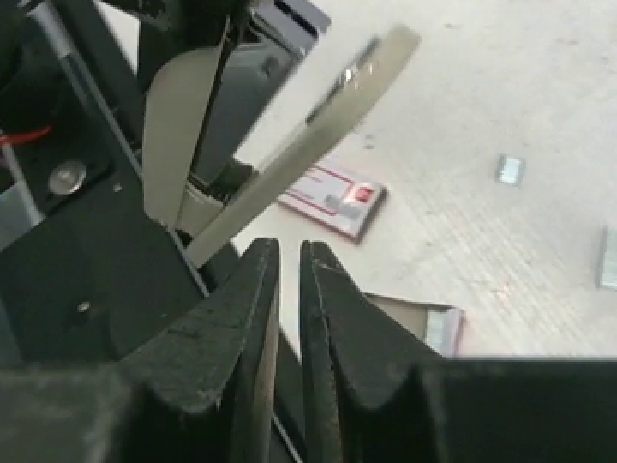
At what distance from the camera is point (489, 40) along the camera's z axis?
0.458 meters

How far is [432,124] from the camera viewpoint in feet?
1.476

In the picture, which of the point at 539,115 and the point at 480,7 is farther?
the point at 480,7

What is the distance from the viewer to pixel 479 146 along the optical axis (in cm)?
43.5

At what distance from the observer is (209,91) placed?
17.9 centimetres

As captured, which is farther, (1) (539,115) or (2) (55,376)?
(1) (539,115)

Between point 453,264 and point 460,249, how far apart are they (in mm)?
11

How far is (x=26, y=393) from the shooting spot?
1.32 inches

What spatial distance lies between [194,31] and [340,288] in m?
0.085

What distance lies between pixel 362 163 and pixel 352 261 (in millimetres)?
68

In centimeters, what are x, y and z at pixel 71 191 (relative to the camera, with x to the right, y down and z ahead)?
(-18.2, -3.1, 51.3)

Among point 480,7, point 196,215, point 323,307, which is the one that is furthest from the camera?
point 480,7

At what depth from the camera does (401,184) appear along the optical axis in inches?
17.41

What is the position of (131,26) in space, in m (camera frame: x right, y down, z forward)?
(-0.153, -0.176, 0.564)

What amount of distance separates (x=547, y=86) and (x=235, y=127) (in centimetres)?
28.8

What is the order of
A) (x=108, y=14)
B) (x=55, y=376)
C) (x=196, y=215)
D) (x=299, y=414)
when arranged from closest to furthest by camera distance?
1. (x=55, y=376)
2. (x=196, y=215)
3. (x=299, y=414)
4. (x=108, y=14)

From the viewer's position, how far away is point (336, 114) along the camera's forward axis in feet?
0.494

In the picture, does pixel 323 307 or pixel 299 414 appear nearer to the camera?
pixel 323 307

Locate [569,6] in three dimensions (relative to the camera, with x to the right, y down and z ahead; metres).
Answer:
(0.179, -0.154, 0.449)

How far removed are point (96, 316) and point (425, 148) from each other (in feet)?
0.832

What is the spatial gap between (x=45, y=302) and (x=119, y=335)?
69mm

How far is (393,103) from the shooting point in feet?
1.522

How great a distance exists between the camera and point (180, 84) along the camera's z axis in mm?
182
